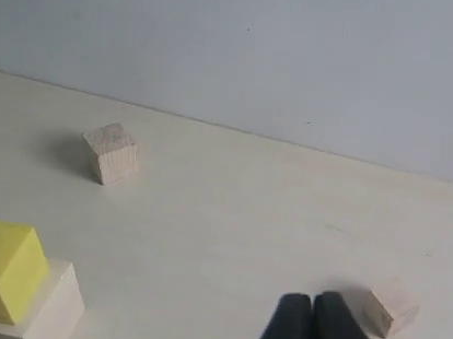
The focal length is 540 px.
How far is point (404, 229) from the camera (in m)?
0.69
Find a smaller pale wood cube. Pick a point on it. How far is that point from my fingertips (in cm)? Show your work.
Where the fingertips would meet: pixel (312, 335), depth: about 12.0 cm
Smaller pale wood cube: pixel (112, 144), depth: about 66.9 cm
Forward = object depth - fingertip depth = 66.9 - 12.0 = 54.9 cm
Right of the fingertips: about -24.0 cm
Down from the fingertips: about -8.2 cm
Distance = sqrt(forward^2 + right^2 + down^2) = sqrt(54.9^2 + (-24.0)^2 + (-8.2)^2) = 60.5 cm
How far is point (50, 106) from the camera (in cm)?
78.8
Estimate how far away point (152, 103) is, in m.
0.80
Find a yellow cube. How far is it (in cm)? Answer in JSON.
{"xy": [2, 264], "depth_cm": 42.4}
